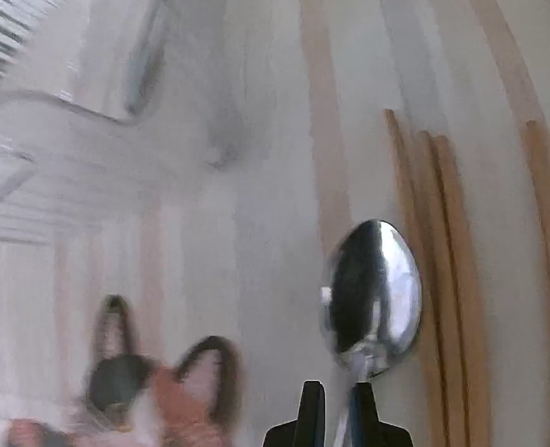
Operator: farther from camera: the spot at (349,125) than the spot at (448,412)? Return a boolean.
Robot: true
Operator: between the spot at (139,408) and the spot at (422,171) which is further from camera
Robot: I think the spot at (139,408).
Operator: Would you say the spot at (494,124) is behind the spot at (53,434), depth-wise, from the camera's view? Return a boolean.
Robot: false
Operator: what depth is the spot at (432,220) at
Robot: 12.7 cm from the camera.
